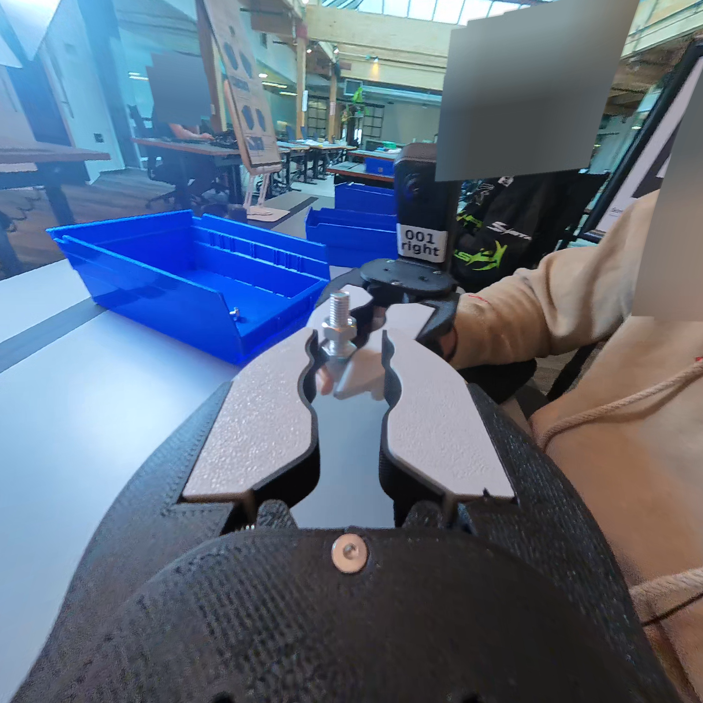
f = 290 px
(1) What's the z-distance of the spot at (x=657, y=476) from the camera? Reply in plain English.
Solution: I'd estimate 196 mm.
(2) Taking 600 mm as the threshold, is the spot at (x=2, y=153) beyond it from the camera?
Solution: Yes
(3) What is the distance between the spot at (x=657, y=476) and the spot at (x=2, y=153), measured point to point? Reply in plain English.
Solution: About 2225 mm apart.
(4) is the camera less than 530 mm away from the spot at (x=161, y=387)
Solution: Yes
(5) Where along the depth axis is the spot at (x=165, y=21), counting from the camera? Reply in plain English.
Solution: Around 4457 mm.
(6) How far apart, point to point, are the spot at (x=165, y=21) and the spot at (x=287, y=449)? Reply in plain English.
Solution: Just about 7225 mm.
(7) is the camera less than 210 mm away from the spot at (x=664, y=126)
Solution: No
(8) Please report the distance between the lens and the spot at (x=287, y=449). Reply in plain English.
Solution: I'd estimate 72 mm.
